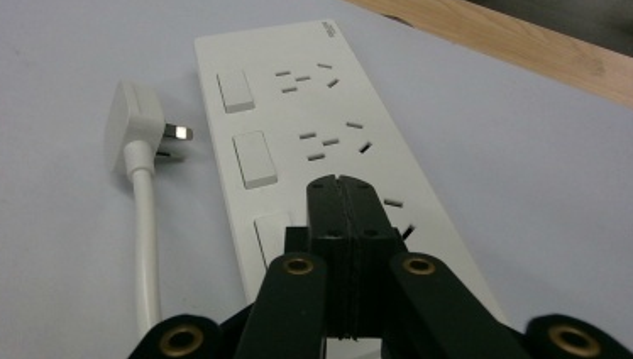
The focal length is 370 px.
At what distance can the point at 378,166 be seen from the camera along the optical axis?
0.161 metres

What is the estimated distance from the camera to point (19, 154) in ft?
0.594

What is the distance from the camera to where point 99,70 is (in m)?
0.220

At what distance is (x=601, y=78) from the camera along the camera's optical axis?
0.281m

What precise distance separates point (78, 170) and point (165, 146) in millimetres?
43

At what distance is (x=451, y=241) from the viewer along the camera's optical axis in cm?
14.4

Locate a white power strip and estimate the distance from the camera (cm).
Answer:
(319, 141), 16.7 cm

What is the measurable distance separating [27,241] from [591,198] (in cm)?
27.0

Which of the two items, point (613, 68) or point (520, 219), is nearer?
point (520, 219)

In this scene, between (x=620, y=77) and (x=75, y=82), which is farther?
(x=620, y=77)

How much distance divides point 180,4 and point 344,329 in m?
0.267

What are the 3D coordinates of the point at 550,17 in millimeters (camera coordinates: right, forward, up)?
(922, 1470, 636)

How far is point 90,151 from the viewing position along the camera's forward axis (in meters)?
0.186

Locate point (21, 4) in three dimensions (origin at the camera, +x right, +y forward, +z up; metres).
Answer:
(-0.208, 0.252, 0.123)

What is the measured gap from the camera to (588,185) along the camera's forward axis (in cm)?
19.5

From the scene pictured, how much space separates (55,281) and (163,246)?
0.145 ft

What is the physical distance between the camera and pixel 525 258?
0.555 ft

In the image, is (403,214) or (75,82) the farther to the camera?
(75,82)
